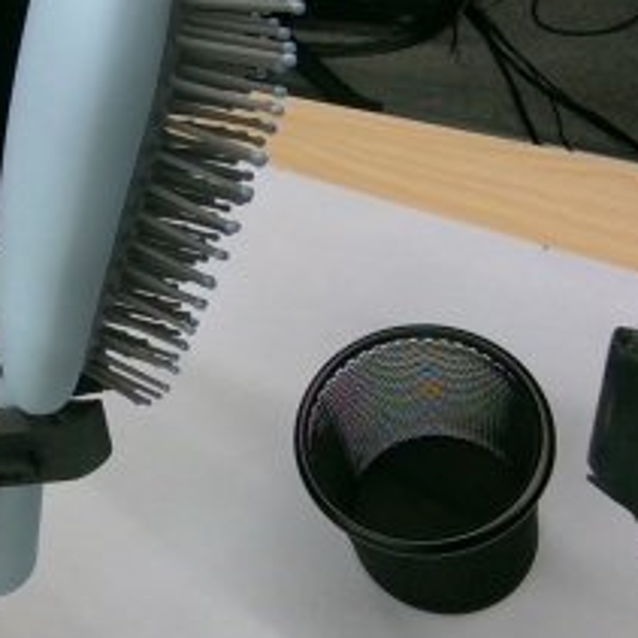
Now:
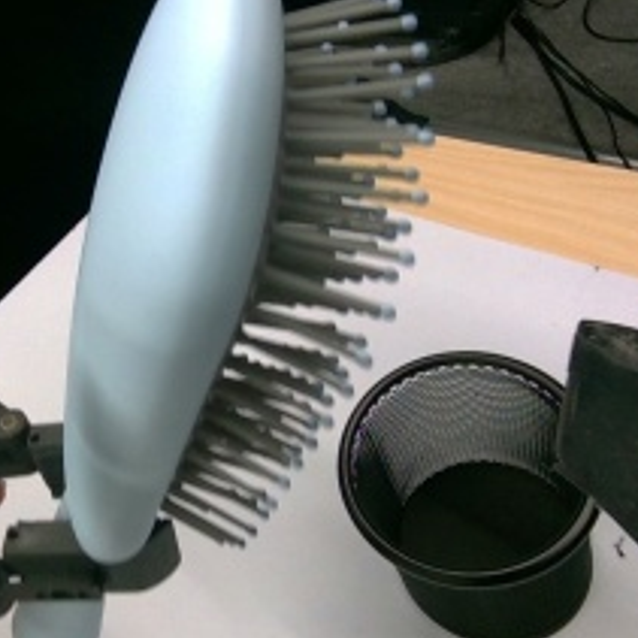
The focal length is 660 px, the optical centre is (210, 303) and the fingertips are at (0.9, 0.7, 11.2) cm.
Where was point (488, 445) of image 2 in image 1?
[442, 417]
